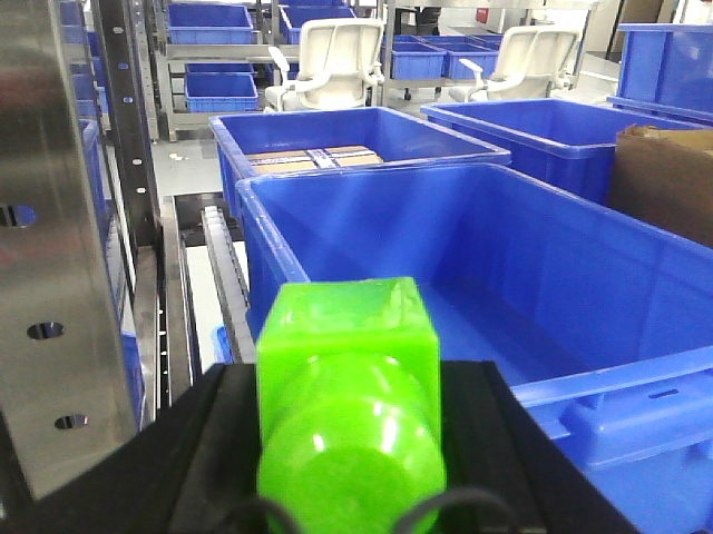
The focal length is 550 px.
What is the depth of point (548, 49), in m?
2.860
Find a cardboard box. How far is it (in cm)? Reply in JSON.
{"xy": [662, 175], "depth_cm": 66.8}
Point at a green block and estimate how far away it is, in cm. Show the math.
Pixel: (350, 364)
Endpoints: (261, 411), (439, 404)
Size in the image = √((439 − 261)² + (411 − 404)²) = 178 px
Actual size ≈ 3.1 cm
Distance from the camera = focal length × actual size / size in the image = 550 × 3.1 / 178 = 9.6 cm
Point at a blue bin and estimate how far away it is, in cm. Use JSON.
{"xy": [565, 152], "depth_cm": 76.1}
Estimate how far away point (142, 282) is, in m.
0.721
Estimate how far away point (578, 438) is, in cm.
26.6
